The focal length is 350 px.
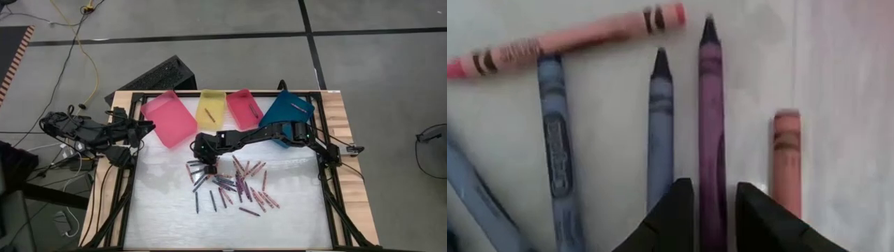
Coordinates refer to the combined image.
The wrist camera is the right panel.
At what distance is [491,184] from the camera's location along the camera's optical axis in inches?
4.52

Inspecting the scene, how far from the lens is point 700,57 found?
11.5 centimetres

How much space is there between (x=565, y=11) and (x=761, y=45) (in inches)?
2.93

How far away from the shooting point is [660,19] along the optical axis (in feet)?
0.39

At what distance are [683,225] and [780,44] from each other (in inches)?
3.02

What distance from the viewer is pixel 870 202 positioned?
105 mm

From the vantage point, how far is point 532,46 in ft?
0.38

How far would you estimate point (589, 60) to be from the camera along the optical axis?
0.13 m

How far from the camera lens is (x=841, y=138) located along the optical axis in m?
0.11

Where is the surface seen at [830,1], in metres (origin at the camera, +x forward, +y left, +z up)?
(0.124, -0.058, 0.045)

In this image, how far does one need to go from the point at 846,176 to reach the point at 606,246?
0.08 metres

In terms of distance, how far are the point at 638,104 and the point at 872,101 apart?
7.9 centimetres

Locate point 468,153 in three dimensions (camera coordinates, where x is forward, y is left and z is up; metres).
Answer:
(0.118, 0.068, -0.010)

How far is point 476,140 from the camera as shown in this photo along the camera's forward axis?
0.397 ft

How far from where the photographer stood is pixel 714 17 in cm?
12.5

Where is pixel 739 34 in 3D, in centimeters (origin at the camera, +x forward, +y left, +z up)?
(12.2, -2.4, 3.2)

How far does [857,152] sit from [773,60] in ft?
0.13

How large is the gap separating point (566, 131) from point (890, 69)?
11.0cm
